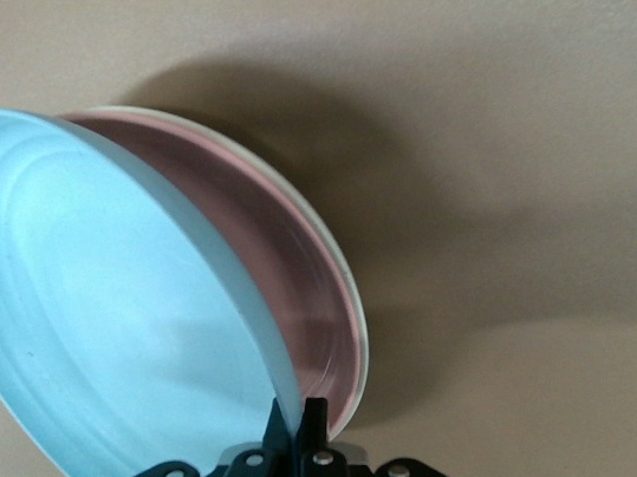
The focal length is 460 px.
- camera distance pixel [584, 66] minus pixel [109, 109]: -33 mm
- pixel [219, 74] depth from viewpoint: 185 mm
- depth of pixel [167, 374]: 208 mm
